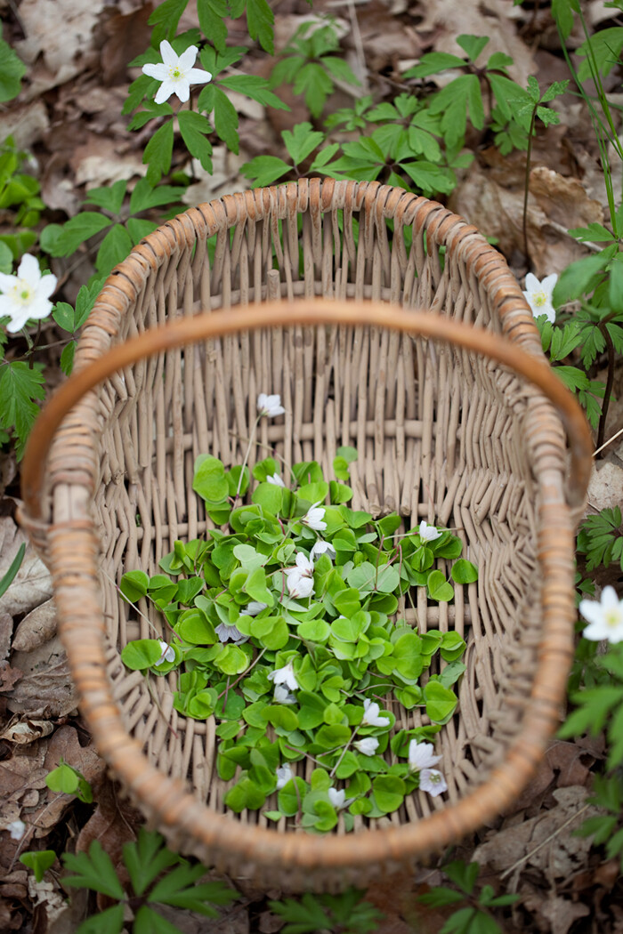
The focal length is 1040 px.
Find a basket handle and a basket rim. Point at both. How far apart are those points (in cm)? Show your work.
Basket handle: at (306, 318), depth: about 42.4 cm
Basket rim: at (82, 543), depth: about 46.3 cm
Offset across the image: about 13.7 cm
Depth offset = 46.3 - 42.4 = 3.9 cm
Distance = sqrt(offset across the image^2 + depth offset^2) = sqrt(13.7^2 + 3.9^2) = 14.2 cm
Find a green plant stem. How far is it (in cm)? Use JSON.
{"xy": [528, 176], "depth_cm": 63.6}
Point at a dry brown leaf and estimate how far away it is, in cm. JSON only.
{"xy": [542, 216], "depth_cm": 69.7}
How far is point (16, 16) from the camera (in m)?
0.800
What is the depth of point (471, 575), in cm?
57.8
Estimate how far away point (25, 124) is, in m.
0.779
